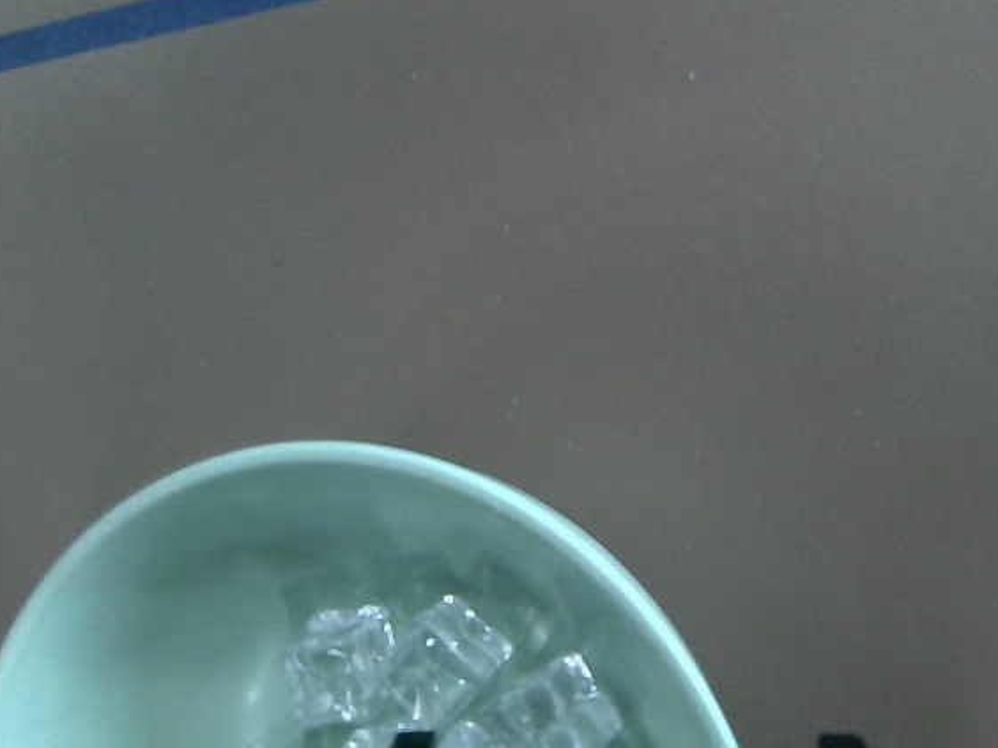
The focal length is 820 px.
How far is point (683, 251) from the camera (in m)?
0.175
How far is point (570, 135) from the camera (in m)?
0.182
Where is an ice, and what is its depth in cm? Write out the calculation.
Position in the image: (335, 664)
Endpoints: (288, 673), (385, 661)
Span in pixels = √((385 - 288)² + (673 - 661)²) = 98 px
True span ≈ 2.2 cm
Distance from the camera = focal length × true span / span in pixels = 820 × 2.2 / 98 = 18.4 cm
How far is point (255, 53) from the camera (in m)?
0.201
